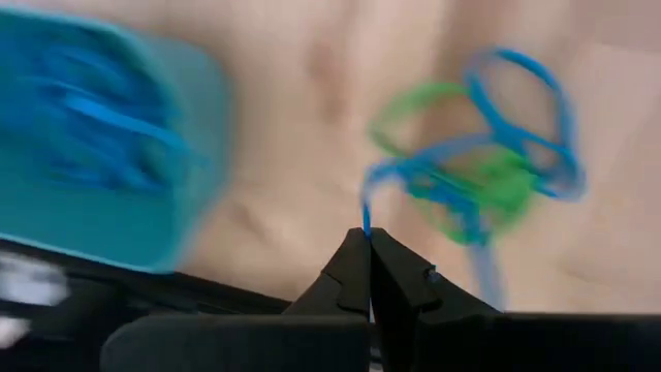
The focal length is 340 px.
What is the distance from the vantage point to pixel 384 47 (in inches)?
5.92

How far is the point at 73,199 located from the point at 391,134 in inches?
7.05

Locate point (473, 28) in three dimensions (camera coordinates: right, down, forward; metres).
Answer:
(0.060, -0.068, 0.141)

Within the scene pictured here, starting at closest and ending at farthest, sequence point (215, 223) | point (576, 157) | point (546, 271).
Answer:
1. point (576, 157)
2. point (546, 271)
3. point (215, 223)

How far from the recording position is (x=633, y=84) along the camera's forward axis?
0.139 metres

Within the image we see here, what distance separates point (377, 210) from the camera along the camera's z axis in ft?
0.609

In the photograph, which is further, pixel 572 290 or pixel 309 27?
pixel 572 290

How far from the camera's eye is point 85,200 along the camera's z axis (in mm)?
187

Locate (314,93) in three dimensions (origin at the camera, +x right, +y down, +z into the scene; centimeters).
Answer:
(-0.9, -4.7, 16.5)

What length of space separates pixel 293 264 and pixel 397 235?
0.069 meters

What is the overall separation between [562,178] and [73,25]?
237 mm

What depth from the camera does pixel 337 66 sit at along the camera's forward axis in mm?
157

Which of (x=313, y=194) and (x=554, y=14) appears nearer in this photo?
(x=554, y=14)

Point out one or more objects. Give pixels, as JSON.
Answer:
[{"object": "blue rubber band", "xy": [505, 137]}]

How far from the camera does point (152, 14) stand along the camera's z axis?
0.532 ft

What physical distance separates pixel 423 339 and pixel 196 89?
127 millimetres

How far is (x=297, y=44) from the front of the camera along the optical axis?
6.15 inches

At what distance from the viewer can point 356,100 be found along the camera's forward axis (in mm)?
162
